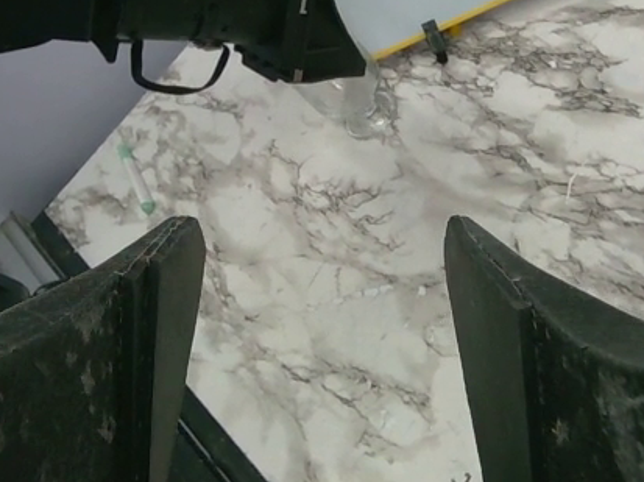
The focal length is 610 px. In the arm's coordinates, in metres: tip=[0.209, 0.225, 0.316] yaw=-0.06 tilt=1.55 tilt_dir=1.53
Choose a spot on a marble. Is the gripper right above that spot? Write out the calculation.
Marble: pixel (640, 133)
Where the gripper would land: (557, 468)
Gap right in the image ≈ 0.107 m
Gap up in the image ≈ 0.215 m
Image right, in the arm's axes = (cos(yaw), sin(yaw)) = (cos(-0.06), sin(-0.06)) = (0.998, -0.060)
Image up, in the arm's axes = (-sin(yaw), cos(yaw)) = (0.060, 0.998)
Move = gap right × image right + gap up × image up = 0.107 × (0.998, -0.060) + 0.215 × (0.060, 0.998) = (0.120, 0.208) m
Goal = tip + move = (0.209, 0.225) + (0.120, 0.208) = (0.329, 0.433) m
Length of the move = √(0.120² + 0.208²) = 0.240 m
Lined up (within 0.02 m)? 0.240 ≥ 0.02, so no
